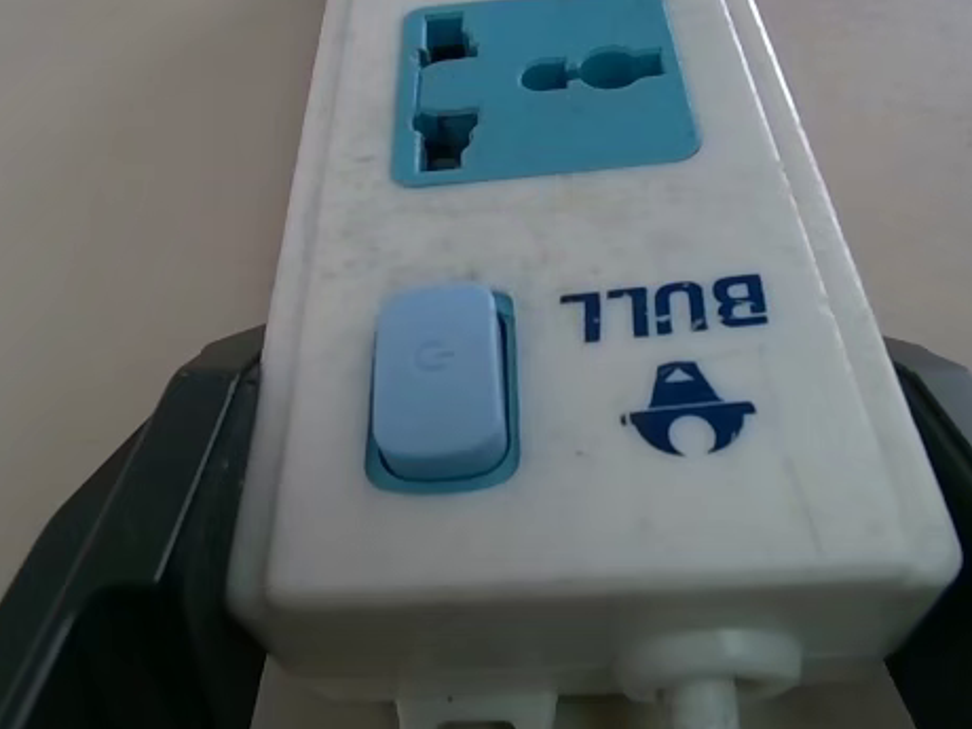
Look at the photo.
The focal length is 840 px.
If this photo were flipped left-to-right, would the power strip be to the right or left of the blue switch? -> Left.
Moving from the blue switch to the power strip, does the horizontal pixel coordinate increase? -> Yes.
